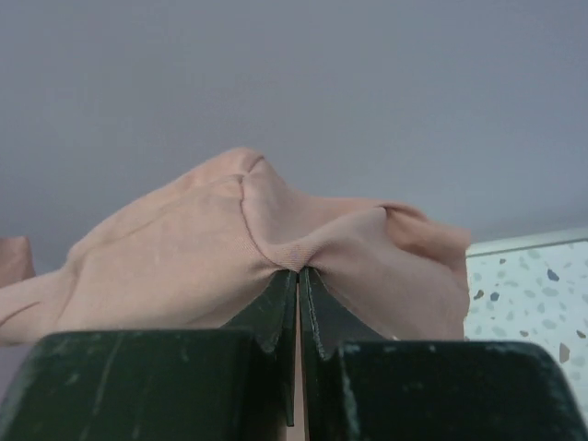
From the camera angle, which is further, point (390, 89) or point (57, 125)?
point (57, 125)

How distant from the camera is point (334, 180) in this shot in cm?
52.3

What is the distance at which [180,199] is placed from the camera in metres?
0.193

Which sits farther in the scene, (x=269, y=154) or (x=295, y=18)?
(x=269, y=154)

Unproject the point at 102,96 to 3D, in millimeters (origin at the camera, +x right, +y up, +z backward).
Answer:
(-228, 148, -436)

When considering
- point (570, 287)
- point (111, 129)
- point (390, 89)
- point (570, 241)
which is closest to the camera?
point (390, 89)

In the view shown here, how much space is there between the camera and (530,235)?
1.933ft

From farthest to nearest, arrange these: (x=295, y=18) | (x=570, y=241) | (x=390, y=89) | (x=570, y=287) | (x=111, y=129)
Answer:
1. (x=570, y=241)
2. (x=570, y=287)
3. (x=111, y=129)
4. (x=390, y=89)
5. (x=295, y=18)

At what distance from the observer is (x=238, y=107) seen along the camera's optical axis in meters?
0.434

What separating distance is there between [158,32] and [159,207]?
10.13 inches

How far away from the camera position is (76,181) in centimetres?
56.7

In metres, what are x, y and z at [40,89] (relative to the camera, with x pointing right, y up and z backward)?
(-0.302, 0.155, -0.435)

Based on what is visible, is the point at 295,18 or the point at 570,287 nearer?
the point at 295,18

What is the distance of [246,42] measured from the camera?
0.370m

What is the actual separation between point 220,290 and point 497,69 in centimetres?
37.8

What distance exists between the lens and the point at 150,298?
0.535 feet

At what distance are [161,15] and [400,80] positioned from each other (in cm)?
25.1

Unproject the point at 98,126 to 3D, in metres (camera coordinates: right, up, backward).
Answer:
(-0.255, 0.122, -0.474)

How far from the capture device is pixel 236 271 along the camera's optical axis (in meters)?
0.140

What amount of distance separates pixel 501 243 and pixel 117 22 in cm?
62.4

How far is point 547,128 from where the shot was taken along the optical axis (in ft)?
1.391

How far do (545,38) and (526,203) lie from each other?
10.40 inches
